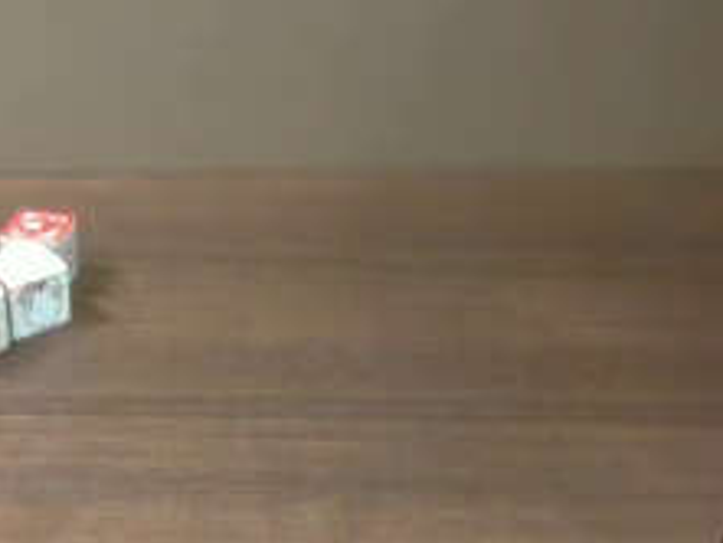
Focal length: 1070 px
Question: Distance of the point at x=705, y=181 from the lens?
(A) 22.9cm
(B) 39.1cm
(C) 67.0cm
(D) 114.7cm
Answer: (C) 67.0cm

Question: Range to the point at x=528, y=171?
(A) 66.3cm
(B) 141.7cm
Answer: (A) 66.3cm

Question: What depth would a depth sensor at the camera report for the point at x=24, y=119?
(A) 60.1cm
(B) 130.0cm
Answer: (A) 60.1cm

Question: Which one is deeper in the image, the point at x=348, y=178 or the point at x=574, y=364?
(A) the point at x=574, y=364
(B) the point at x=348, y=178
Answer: (B) the point at x=348, y=178

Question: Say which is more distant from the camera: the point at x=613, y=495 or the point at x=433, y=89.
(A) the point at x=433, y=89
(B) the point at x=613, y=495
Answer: (A) the point at x=433, y=89

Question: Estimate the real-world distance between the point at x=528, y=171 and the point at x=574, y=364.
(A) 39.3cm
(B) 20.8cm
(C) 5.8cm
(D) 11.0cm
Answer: (B) 20.8cm

